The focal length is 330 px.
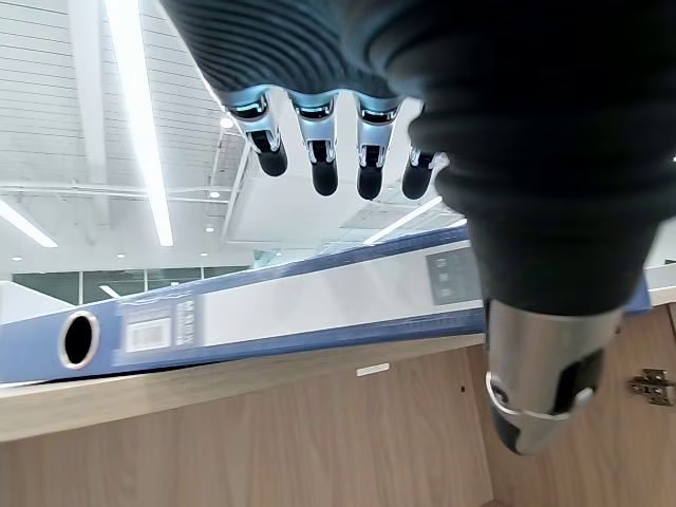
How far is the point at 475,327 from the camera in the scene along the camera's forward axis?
101mm

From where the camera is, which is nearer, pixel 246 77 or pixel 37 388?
pixel 246 77

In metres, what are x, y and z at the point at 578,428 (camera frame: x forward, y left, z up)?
(0.477, -0.334, -0.225)

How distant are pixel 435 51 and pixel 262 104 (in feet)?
0.253

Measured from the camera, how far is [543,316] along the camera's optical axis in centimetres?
6.2

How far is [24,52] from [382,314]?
7.321ft

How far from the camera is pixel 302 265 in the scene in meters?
0.121

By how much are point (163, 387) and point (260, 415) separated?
31.1cm

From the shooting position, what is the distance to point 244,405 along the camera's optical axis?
405 millimetres

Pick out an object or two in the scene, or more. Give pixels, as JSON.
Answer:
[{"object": "dark ribbed cover", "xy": [549, 126]}]

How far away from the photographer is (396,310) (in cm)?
10.9

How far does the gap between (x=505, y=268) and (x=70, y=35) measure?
210.5 centimetres

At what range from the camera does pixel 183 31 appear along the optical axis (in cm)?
7.4

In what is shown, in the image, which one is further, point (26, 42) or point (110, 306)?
point (26, 42)

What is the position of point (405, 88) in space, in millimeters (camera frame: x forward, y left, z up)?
(61, -11, 34)

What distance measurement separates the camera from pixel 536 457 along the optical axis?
1.702ft

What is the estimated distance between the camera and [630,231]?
51 millimetres
